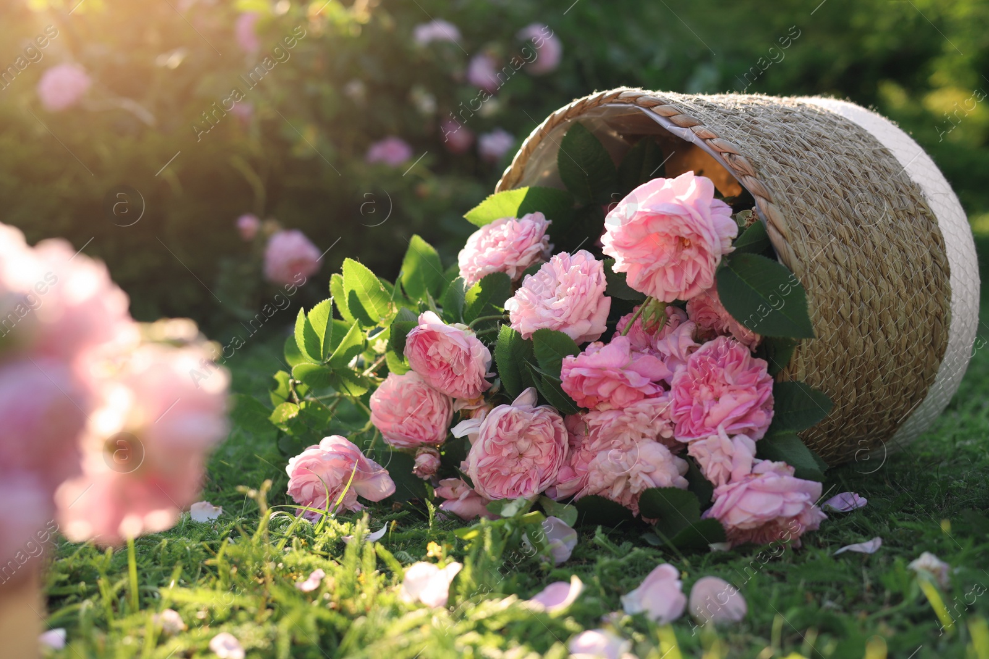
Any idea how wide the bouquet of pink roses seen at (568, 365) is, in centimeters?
28.0
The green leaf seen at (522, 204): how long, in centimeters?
6.8
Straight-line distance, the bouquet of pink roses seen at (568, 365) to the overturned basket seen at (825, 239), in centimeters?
14.8
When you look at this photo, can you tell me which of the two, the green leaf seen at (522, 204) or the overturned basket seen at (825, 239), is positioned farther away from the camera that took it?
green leaf
